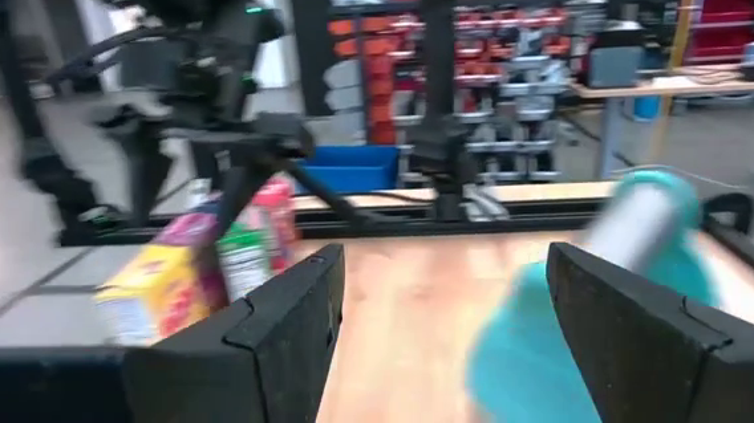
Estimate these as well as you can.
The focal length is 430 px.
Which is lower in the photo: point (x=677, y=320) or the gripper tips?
Point (x=677, y=320)

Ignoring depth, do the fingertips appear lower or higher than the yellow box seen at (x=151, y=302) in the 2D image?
Higher

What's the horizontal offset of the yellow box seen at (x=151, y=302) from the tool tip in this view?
Left 8.8 inches

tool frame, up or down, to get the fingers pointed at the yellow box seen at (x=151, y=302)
Down

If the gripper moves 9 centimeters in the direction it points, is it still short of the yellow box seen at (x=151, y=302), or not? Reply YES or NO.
YES

